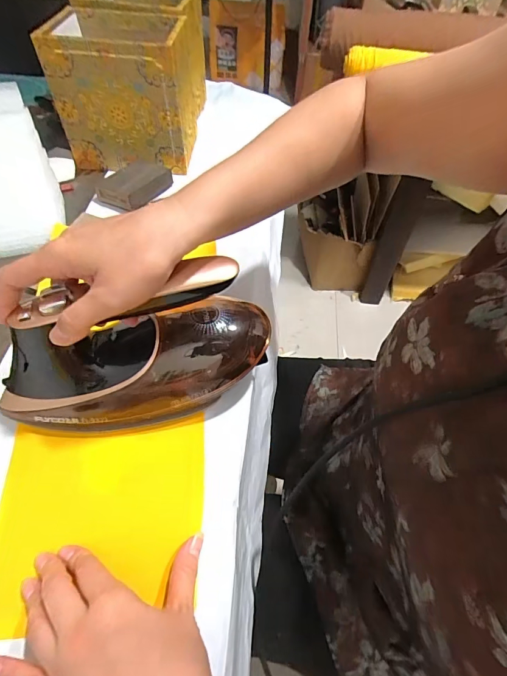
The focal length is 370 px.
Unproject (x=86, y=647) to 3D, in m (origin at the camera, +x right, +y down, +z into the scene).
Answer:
(-0.093, 0.175, 0.214)

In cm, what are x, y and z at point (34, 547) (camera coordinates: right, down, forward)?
(-17.4, 16.8, 30.6)

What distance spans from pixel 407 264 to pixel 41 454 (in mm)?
1392

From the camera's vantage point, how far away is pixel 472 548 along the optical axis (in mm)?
191

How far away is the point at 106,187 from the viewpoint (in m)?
0.561

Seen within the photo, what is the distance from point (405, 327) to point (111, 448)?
0.910 ft

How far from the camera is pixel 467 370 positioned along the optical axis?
0.666 feet

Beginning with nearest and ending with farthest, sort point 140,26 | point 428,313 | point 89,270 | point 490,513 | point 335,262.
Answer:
point 490,513
point 428,313
point 89,270
point 140,26
point 335,262

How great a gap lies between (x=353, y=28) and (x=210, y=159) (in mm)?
478

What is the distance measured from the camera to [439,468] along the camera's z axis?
206 millimetres

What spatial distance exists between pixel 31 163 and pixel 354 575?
63.0 cm

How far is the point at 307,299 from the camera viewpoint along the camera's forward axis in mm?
1440

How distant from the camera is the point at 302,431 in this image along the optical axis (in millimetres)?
481

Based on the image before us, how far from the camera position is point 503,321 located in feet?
0.607

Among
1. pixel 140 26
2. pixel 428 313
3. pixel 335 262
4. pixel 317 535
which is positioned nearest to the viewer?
pixel 428 313

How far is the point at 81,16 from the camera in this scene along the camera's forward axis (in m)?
0.589

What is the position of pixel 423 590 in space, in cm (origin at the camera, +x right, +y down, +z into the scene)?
(10.0, 14.6, 21.2)

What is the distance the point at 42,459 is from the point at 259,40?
278.3cm

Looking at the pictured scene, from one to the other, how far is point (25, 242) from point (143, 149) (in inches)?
9.34

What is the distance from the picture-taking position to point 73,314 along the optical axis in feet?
0.847

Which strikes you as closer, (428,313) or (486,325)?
(486,325)

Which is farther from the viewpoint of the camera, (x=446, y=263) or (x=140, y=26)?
(x=446, y=263)
